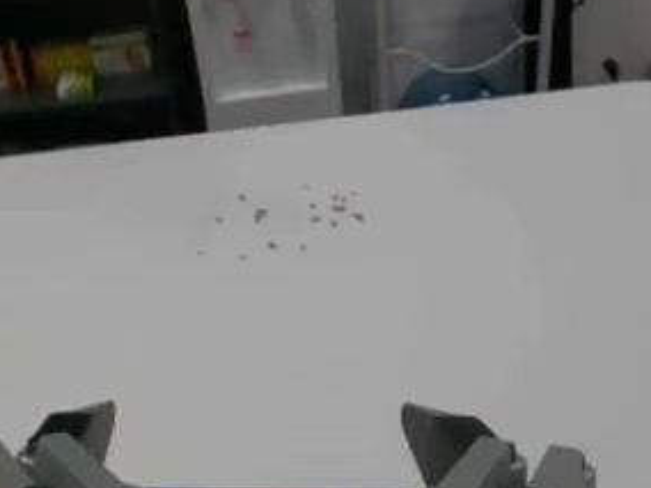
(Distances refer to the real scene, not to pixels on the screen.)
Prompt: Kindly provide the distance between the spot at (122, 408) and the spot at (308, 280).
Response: 5.5 inches

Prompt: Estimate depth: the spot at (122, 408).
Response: 14.9 inches

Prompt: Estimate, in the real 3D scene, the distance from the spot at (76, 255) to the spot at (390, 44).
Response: 62.2 inches

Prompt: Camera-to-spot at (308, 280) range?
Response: 18.2 inches

